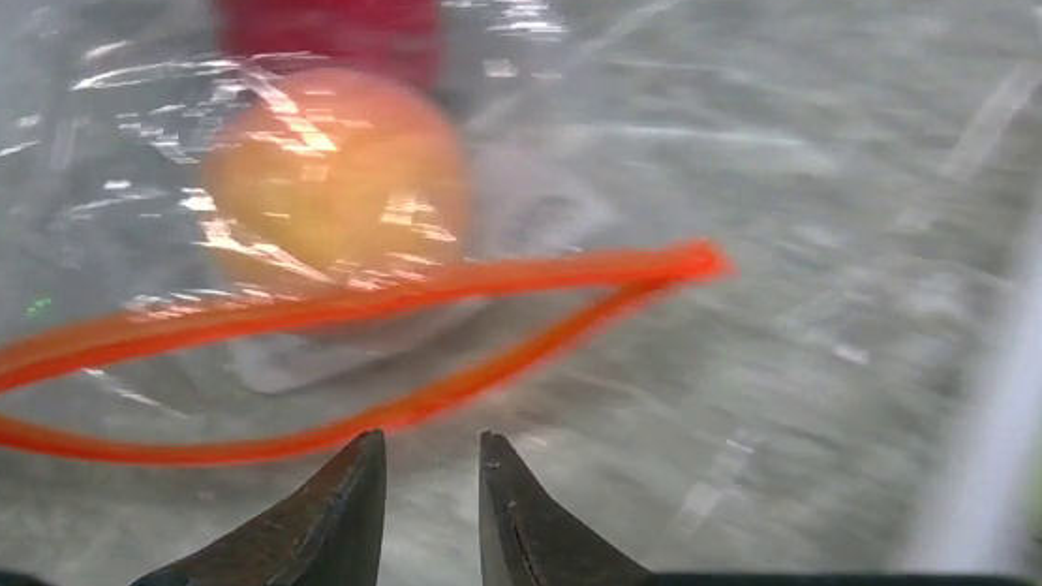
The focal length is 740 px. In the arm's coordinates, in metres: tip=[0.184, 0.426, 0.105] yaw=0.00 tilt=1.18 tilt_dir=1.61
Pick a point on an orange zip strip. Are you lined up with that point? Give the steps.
Orange zip strip: pixel (643, 275)
Where the gripper would land if lowered vertically: (472, 505)
Offset right in the picture ≈ 0.049 m
Offset up in the picture ≈ 0.050 m
Picture right, in the arm's axes = (cos(yaw), sin(yaw)) = (cos(0.00), sin(0.00)) = (1.000, 0.000)
Picture up, in the arm's axes = (-sin(yaw), cos(yaw)) = (0.000, 1.000)
Move = offset right × picture right + offset up × picture up = 0.049 × (1.000, 0.000) + 0.050 × (0.000, 1.000) = (0.049, 0.050) m
Target = tip + move = (0.184, 0.426) + (0.049, 0.050) = (0.233, 0.476) m
Distance to move = √(0.049² + 0.050²) = 0.070 m
Lined up (within 0.02 m)? 0.070 ≥ 0.02, so no
